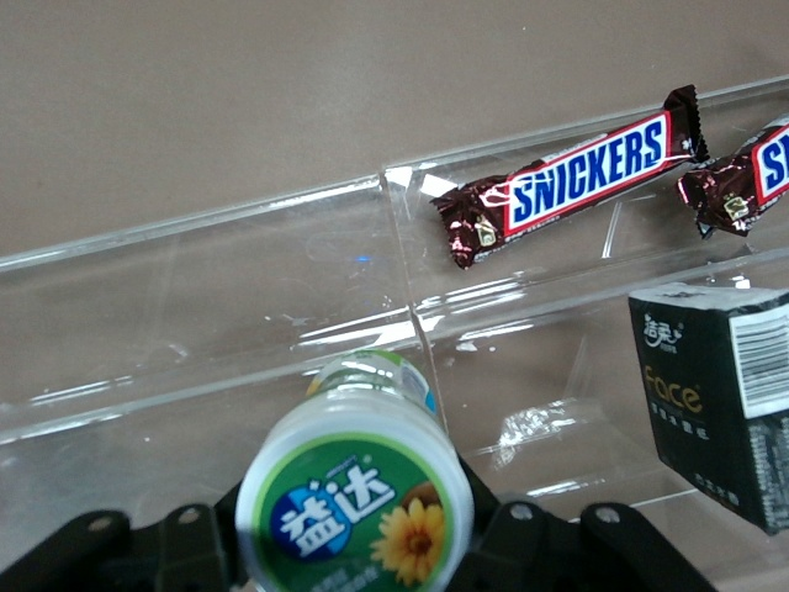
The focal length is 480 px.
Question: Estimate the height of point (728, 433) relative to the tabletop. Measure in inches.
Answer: Approximately 5.3 inches

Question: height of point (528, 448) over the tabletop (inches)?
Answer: Approximately 0.0 inches

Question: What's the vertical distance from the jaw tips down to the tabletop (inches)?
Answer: Approximately 5.0 inches

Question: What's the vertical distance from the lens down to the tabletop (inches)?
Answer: Approximately 11.0 inches

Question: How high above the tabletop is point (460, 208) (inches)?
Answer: Approximately 1.6 inches

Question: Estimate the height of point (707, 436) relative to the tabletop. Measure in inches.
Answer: Approximately 5.0 inches

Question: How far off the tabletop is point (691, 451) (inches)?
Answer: Approximately 4.6 inches

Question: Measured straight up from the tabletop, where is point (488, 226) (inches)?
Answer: Approximately 1.6 inches

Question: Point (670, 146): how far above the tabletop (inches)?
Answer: Approximately 1.9 inches

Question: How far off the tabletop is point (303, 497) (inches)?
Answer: Approximately 6.9 inches

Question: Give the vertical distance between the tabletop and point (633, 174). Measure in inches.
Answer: Approximately 1.9 inches

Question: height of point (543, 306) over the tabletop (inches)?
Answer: Approximately 0.0 inches

